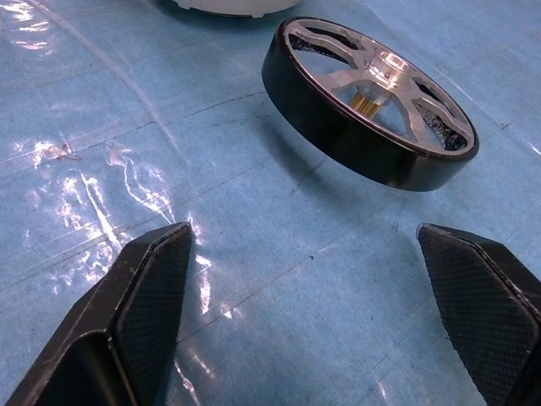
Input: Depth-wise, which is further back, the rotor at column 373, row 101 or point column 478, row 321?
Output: The farther one is the rotor at column 373, row 101.
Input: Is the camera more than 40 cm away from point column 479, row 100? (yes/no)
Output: no
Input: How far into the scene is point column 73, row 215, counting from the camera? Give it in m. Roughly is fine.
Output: About 0.10 m from the camera.
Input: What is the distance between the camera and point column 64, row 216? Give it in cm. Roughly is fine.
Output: I'd say 10 cm.
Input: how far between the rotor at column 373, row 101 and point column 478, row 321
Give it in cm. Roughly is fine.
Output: About 8 cm, straight-line.
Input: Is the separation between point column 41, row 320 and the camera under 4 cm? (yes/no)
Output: no
